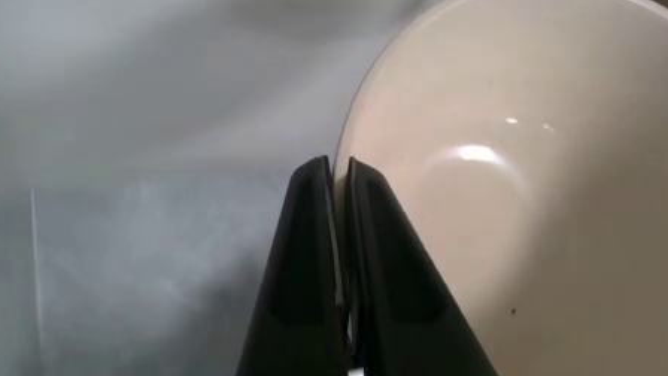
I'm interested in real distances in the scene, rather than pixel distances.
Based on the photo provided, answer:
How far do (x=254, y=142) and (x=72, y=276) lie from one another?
1.145 ft

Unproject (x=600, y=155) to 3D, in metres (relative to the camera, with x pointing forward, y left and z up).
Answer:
(0.168, -0.088, 0.011)

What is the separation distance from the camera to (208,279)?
700mm

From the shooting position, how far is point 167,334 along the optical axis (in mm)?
675

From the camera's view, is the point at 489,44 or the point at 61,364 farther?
the point at 61,364

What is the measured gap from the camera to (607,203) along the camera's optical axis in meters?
0.170

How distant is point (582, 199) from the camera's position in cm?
17.3

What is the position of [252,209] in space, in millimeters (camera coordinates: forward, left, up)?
(730, 125, -33)

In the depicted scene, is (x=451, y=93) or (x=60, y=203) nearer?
(x=451, y=93)

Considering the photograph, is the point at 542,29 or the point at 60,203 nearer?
the point at 542,29

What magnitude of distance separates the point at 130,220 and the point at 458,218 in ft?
2.015

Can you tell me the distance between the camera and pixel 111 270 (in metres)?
0.667

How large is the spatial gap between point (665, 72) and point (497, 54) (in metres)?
0.047

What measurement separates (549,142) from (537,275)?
4.6cm

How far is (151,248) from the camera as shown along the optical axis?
0.685 metres

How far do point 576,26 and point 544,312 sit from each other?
0.093 meters

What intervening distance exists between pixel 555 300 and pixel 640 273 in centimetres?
2.7

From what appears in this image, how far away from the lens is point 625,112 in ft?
0.519

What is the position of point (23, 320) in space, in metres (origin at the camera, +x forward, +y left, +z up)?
(0.589, 0.400, -0.170)

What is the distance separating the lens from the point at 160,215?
69.4cm

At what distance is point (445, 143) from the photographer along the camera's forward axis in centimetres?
16.7
